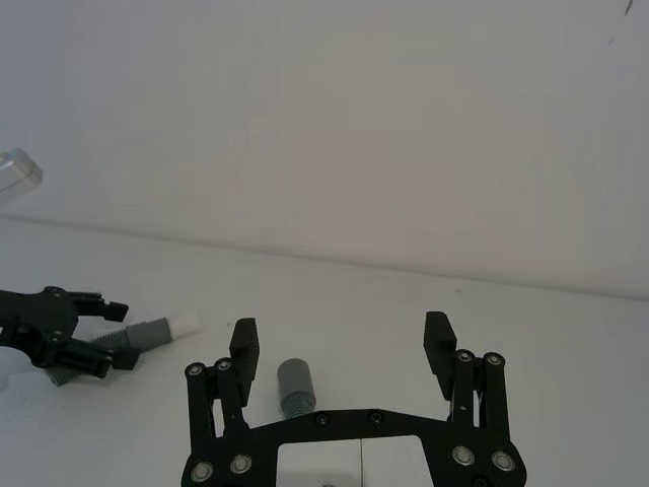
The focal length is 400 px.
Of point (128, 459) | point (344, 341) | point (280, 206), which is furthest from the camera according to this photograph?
point (280, 206)

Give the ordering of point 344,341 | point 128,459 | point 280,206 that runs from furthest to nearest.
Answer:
point 280,206 → point 344,341 → point 128,459

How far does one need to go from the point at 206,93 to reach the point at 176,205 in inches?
6.87

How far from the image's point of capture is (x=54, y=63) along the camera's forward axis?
1.680 feet

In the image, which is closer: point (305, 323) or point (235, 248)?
point (305, 323)

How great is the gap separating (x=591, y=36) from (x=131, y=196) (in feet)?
1.99

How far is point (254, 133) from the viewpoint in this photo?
0.51 metres

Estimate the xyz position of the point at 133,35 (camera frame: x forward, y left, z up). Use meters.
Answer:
(0.477, 0.234, 0.253)

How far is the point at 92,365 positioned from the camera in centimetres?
32.6

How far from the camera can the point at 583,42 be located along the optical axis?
402 millimetres

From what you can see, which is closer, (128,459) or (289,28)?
(128,459)

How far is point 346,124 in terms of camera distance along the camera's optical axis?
0.48 meters

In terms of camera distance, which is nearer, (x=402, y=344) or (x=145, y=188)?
(x=402, y=344)

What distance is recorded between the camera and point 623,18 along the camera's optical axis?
390mm

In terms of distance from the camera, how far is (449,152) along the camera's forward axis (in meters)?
0.47

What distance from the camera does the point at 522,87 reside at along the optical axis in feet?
1.41

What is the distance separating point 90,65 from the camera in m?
0.51

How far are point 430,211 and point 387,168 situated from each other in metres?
0.08

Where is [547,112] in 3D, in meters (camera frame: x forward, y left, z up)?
(0.436, -0.244, 0.145)

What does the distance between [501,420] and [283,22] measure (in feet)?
1.47

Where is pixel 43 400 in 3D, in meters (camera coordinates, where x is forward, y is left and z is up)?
(0.320, 0.230, -0.127)

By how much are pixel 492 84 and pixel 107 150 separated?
0.51 meters

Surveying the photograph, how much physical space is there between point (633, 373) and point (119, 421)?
454 millimetres
